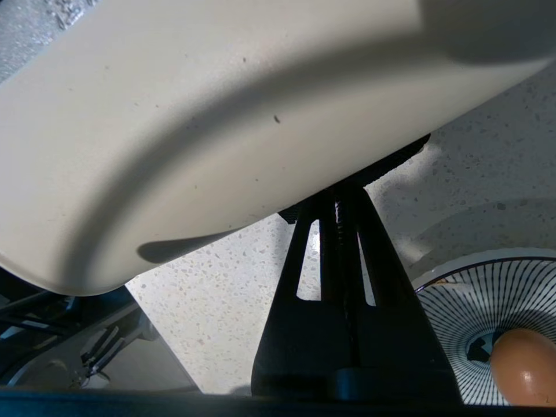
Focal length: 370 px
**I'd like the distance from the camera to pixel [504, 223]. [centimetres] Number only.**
22.4

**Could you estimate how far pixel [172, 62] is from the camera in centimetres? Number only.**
5.4

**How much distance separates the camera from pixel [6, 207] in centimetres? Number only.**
7.1

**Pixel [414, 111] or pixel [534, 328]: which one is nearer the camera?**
pixel [414, 111]

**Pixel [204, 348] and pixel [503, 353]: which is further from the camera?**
pixel [204, 348]

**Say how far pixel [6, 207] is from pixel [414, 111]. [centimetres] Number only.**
7.3

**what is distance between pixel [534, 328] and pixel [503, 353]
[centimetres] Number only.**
2.9

